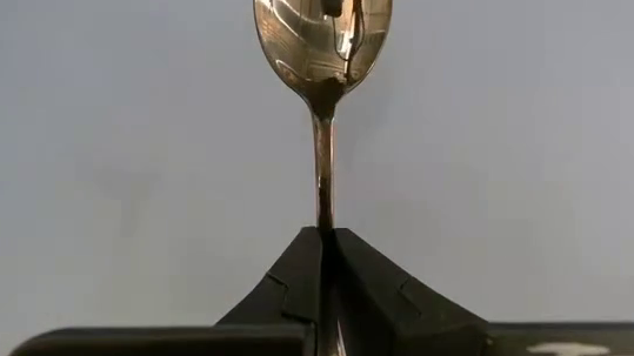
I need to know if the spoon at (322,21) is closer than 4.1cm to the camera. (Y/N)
N.
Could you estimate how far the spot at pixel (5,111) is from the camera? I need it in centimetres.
It's 17.1cm away.
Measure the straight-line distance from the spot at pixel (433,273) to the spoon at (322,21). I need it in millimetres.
Around 108mm.
